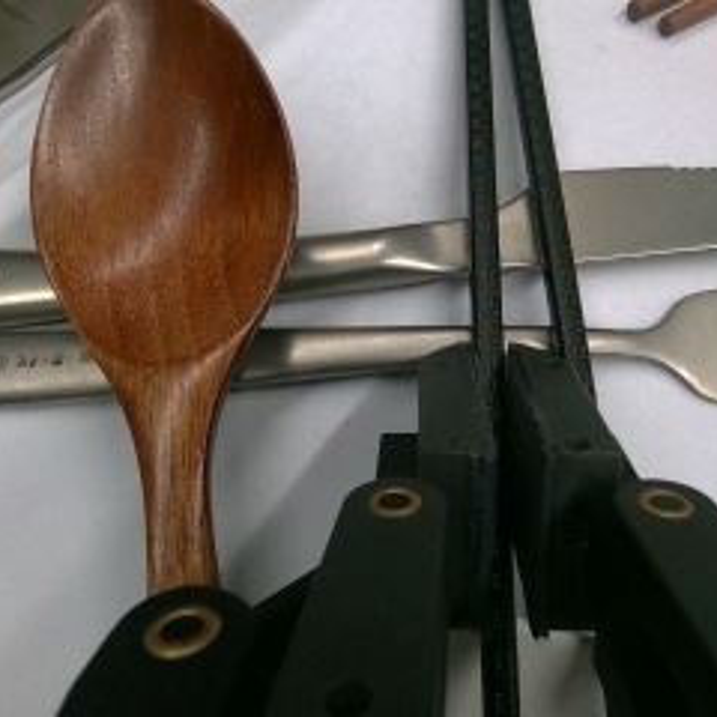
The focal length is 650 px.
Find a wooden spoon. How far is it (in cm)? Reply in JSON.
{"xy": [162, 150], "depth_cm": 11.0}
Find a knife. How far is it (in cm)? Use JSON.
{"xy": [658, 210], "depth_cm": 12.6}
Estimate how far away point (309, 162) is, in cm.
13.1
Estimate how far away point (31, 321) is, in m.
0.11
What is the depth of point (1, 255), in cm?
11.3
